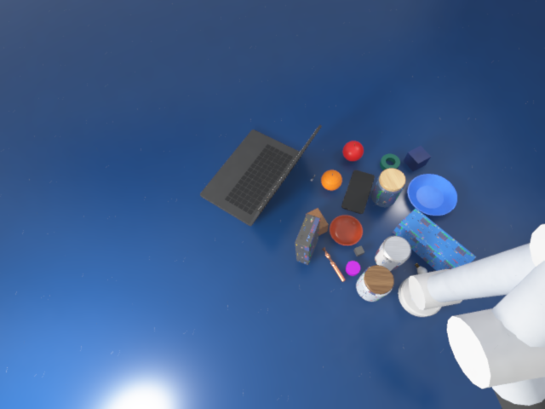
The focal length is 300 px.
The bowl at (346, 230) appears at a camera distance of 0.957 metres.
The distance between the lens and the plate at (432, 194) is 0.980 metres.
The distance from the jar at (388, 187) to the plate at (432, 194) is 0.209 metres.
